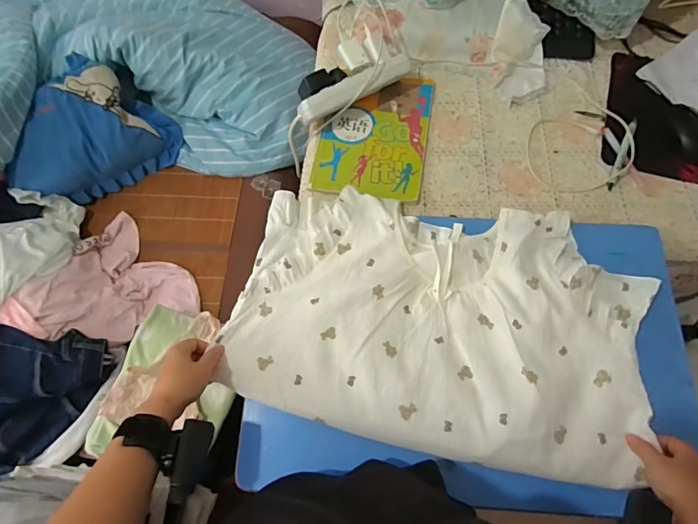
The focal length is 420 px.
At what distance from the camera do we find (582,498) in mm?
508

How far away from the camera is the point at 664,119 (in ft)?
2.422

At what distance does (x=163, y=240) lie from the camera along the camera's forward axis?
1.056 meters

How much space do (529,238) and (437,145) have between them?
0.232m

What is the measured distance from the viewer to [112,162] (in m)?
1.057

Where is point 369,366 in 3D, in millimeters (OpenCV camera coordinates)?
(27, 137, 547)

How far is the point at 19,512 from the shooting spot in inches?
22.29

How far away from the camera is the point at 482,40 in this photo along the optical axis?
0.785 meters

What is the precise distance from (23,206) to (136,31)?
1.591 ft

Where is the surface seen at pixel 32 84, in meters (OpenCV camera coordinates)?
(-0.720, -0.404, 0.950)

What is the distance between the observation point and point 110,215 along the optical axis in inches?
42.52

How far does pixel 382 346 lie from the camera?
561mm

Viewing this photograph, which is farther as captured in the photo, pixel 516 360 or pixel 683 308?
pixel 683 308

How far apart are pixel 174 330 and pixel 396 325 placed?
0.493m

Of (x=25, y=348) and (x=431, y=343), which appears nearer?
(x=431, y=343)

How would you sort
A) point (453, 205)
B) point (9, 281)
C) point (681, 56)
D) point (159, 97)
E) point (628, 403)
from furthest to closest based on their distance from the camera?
point (159, 97)
point (9, 281)
point (681, 56)
point (453, 205)
point (628, 403)

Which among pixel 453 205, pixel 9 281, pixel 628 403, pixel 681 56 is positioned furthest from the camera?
pixel 9 281

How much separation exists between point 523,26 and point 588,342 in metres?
0.560

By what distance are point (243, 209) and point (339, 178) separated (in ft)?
1.452

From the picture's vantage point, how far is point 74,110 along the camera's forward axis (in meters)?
0.952

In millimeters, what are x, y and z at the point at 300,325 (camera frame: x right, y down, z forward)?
(-67, 88, 579)

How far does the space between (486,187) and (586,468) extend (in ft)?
1.399

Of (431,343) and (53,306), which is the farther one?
(53,306)
